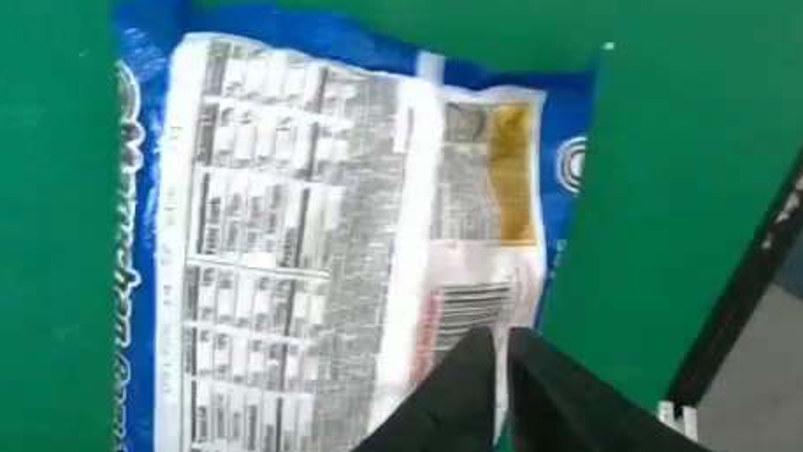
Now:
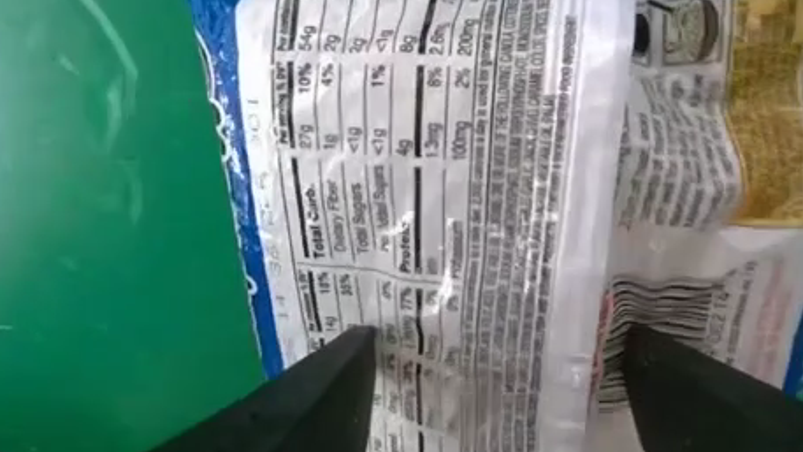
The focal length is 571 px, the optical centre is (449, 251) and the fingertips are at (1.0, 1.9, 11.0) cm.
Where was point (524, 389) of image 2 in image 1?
[368, 353]
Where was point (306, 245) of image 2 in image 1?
[200, 243]
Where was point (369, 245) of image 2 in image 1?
[256, 245]
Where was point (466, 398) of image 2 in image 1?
[323, 364]
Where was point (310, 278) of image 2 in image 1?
[196, 272]
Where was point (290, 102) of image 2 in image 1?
[212, 132]
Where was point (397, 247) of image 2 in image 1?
[281, 247]
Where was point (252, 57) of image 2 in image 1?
[181, 95]
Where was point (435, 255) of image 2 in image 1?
[310, 253]
